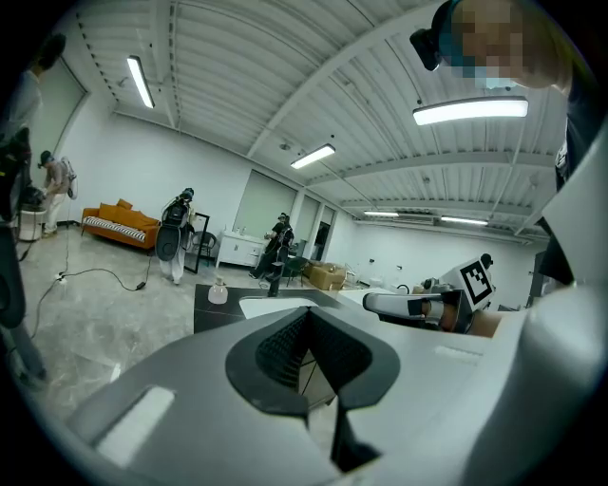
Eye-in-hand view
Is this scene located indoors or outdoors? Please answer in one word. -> Indoors
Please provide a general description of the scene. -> The image is a wide-angle view of a large room with white walls, a ribbed ceiling and bright rectangular lights, seen from just behind a dark gripper. Several people are present, some of whom are wearing equipment on their heads and backs. A sofa, a white cabinet and a table can also be seen.
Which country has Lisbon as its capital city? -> Portugal has Lisbon as its capital city.
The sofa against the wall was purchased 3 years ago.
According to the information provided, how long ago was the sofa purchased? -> The sofa was purchased 3 years ago.
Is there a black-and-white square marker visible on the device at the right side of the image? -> Yes, a black-and-white square marker is visible on the device at the right.
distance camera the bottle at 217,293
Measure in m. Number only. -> 0.48
